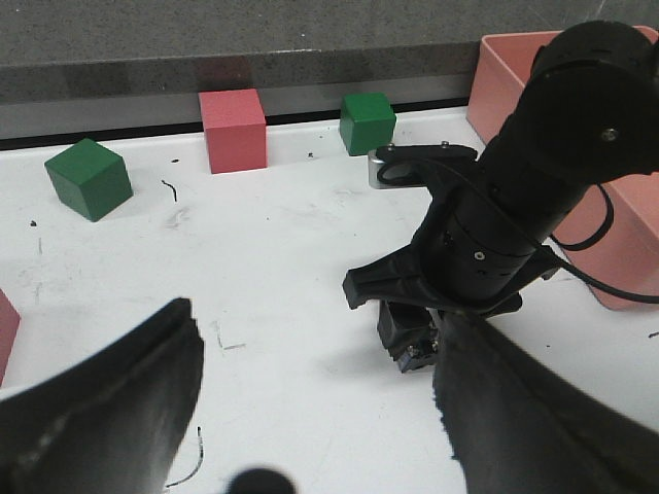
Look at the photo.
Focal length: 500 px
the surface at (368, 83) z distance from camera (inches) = 23.1
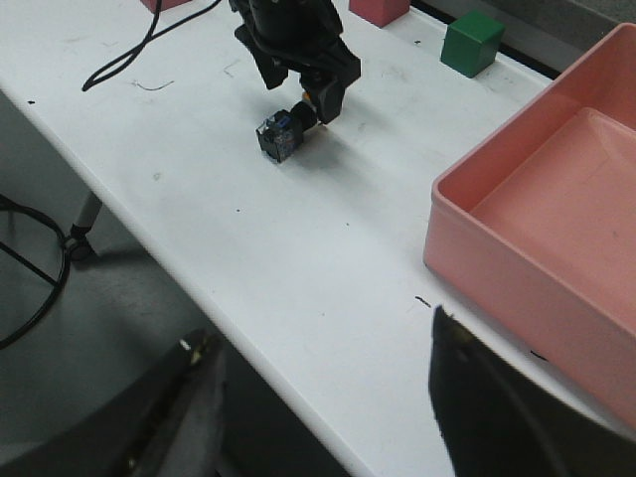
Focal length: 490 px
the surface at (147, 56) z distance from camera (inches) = 23.9
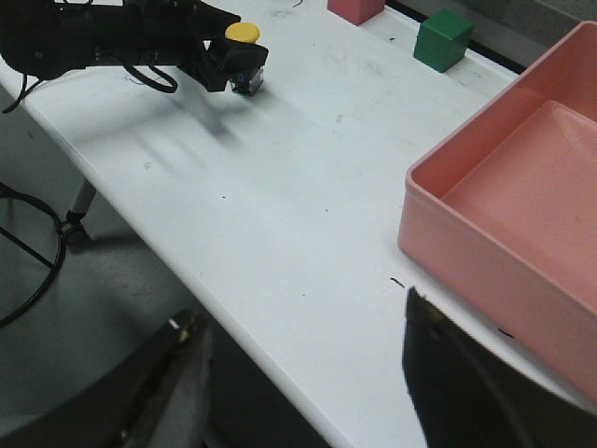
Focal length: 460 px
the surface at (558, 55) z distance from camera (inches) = 18.5
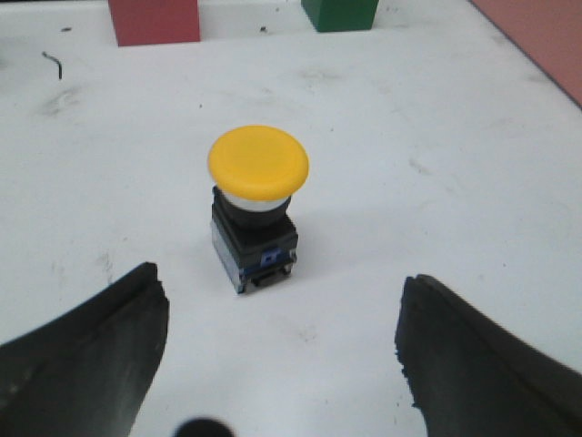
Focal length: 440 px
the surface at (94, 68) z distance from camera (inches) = 12.0
